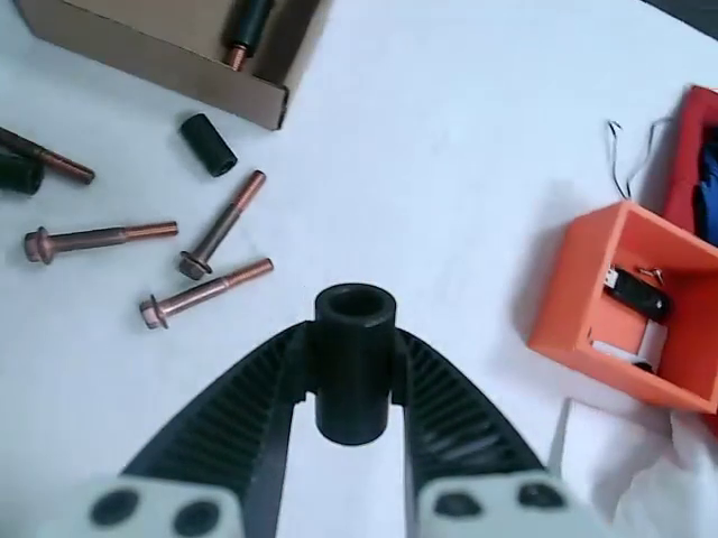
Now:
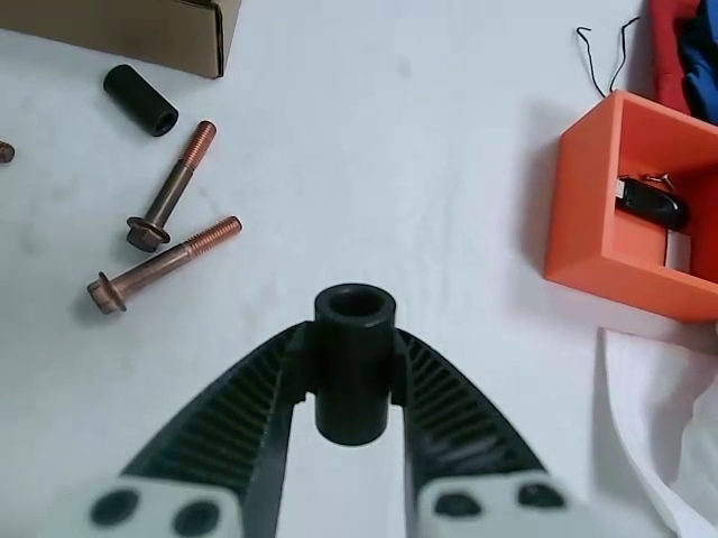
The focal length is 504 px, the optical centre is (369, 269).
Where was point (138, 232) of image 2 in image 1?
[187, 265]
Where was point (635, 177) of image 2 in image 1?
[629, 270]
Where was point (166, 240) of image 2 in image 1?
[209, 272]
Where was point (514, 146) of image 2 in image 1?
[526, 223]
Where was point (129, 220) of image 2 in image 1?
[181, 253]
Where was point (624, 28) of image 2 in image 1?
[654, 126]
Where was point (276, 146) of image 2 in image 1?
[316, 197]
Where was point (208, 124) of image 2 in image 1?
[260, 174]
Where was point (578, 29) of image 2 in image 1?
[610, 123]
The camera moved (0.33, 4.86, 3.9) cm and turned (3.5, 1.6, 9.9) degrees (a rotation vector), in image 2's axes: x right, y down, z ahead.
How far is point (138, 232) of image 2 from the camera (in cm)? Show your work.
In image 1: (187, 265)
Lens distortion: small
Without the rotation = (187, 265) rotated by (-3.5, -1.6, -9.9) degrees = (175, 329)
Shift in y = 329 - 232 = 97 px
Pixels from centre = 329 - 269 = 60 px
Depth = (focal length * move down - pixels from centre * move ahead) / shift = (504 * 4.86 - 60 * 3.9) / 97 = (2449.44 - 234) / 97 = 2215.44 / 97 = 22.8 cm
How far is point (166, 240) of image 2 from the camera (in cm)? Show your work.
In image 1: (209, 272)
Lens distortion: small
Without the rotation = (209, 272) rotated by (-3.5, -1.6, -9.9) degrees = (198, 332)
Shift in y = 332 - 240 = 92 px
Pixels from centre = 332 - 269 = 63 px
Depth = (focal length * move down - pixels from centre * move ahead) / shift = (504 * 4.86 - 63 * 3.9) / 92 = (2449.44 - 245.7) / 92 = 2203.74 / 92 = 24.0 cm
